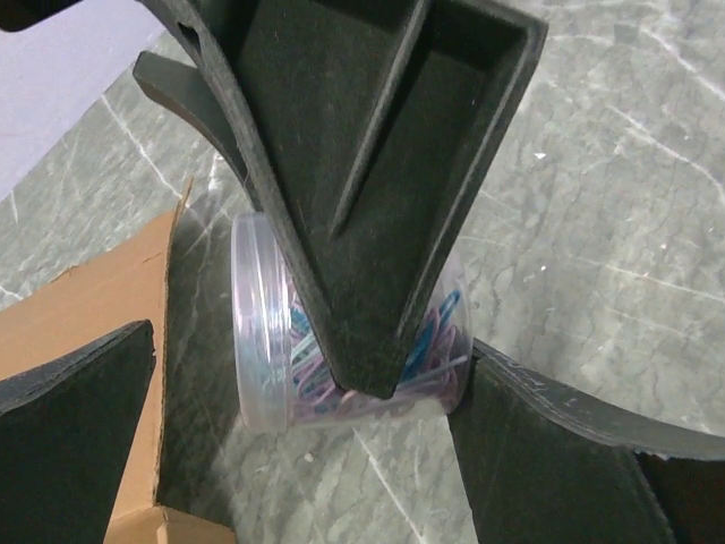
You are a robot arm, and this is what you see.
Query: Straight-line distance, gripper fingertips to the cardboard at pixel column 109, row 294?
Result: 23 cm
